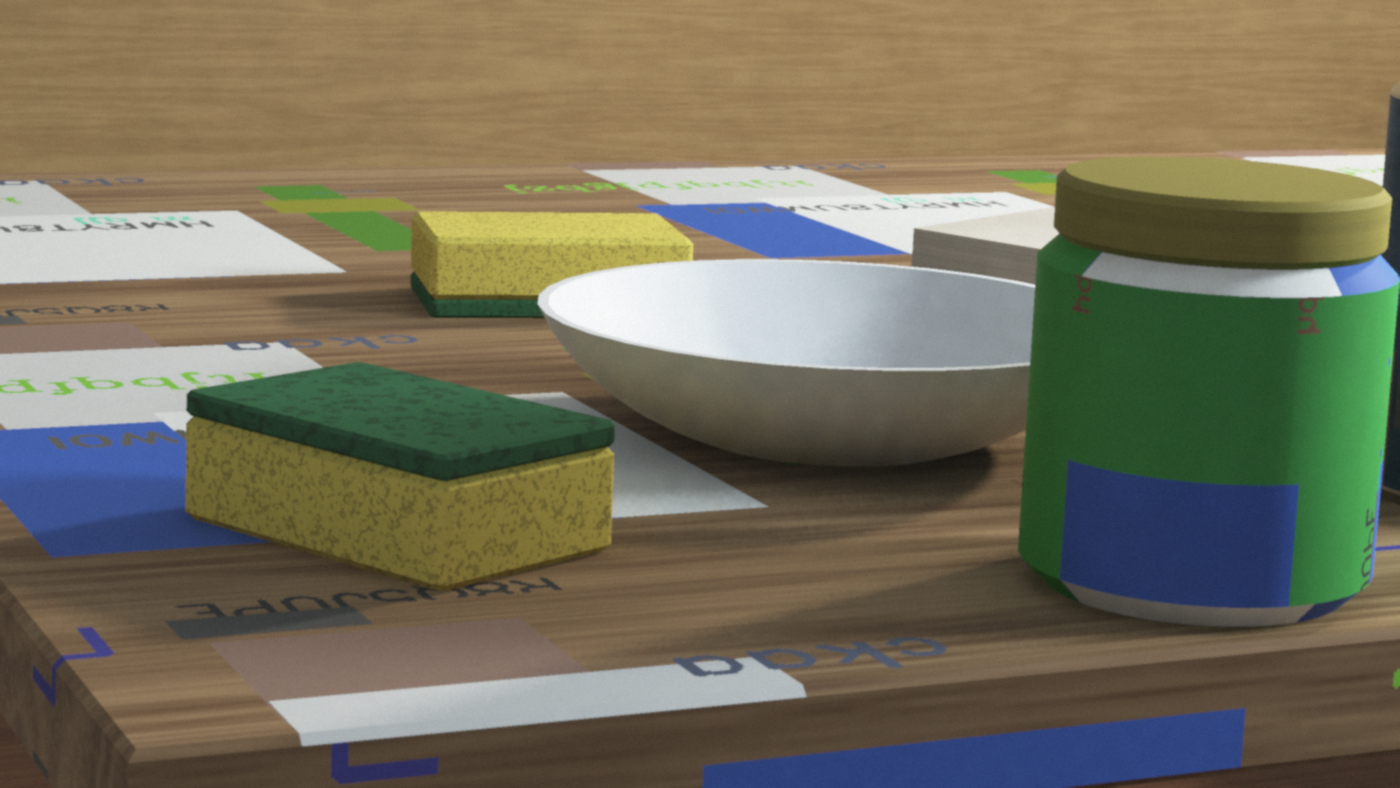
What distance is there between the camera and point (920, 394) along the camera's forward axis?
77.8cm

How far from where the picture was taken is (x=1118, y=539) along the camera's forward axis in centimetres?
68.2

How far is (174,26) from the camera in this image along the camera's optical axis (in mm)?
3395

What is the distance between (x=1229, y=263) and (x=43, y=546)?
0.907 ft

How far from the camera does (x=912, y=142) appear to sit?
3709 millimetres

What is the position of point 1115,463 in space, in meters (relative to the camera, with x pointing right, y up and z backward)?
(0.092, -0.015, -0.680)

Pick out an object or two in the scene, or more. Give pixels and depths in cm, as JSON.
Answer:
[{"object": "jar", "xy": [1209, 389], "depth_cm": 66.8}]

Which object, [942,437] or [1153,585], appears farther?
[942,437]

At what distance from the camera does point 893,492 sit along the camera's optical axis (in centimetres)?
79.5

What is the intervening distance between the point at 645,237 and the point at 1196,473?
14.67 inches

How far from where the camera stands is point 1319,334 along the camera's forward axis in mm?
669

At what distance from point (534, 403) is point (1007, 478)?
0.484 ft

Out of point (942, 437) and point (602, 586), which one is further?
point (942, 437)

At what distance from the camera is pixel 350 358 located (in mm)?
935

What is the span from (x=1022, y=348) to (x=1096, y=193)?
8.41 inches

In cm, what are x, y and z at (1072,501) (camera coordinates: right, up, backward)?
(8.3, -2.4, -68.9)

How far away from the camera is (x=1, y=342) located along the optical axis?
3.072ft

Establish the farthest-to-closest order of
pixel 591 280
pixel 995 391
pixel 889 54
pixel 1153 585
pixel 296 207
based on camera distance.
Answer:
pixel 889 54 → pixel 296 207 → pixel 591 280 → pixel 995 391 → pixel 1153 585
